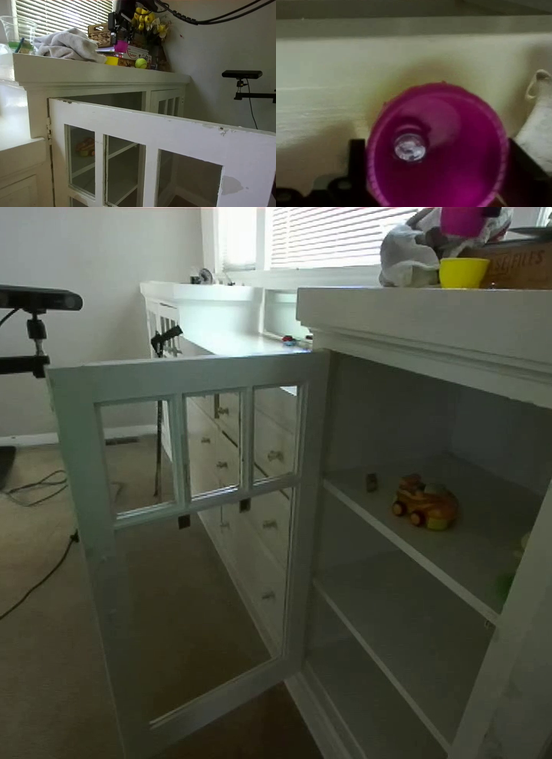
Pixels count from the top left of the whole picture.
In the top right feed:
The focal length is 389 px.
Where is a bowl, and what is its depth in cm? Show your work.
Location: (460, 171)
Endpoints: (375, 122), (499, 191)
Apparent size = sqrt((499 - 375)^2 + (191 - 122)^2) = 142 px
True size: about 5.7 cm
Depth = focal length * true size / apparent size = 389 * 5.7 / 142 = 15.6 cm
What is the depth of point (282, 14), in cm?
79.0
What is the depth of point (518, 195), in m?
0.142
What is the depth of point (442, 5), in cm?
86.0
